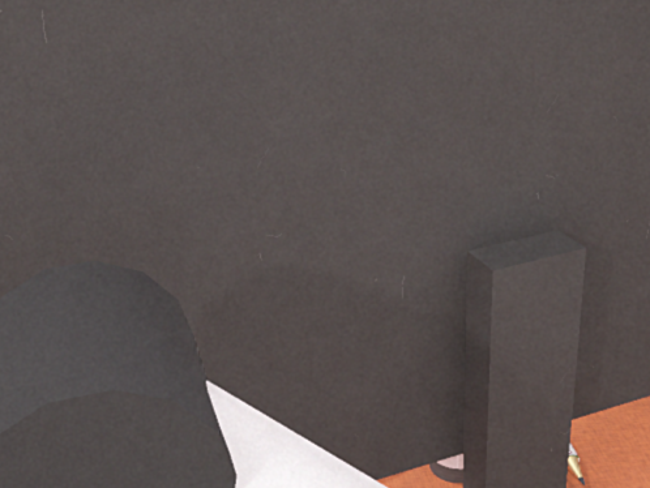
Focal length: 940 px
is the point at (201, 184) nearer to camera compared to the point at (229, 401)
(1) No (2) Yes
1
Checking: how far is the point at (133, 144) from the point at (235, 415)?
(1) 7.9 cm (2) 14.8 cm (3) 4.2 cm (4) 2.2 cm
2
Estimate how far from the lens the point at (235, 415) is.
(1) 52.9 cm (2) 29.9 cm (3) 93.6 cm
2
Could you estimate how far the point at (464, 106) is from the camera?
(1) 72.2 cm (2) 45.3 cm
2
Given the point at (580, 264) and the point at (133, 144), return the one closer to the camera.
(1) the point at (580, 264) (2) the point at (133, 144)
2
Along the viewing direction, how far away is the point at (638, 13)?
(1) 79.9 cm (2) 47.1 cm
2
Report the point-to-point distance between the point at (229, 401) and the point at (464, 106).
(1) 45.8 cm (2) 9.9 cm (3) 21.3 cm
3
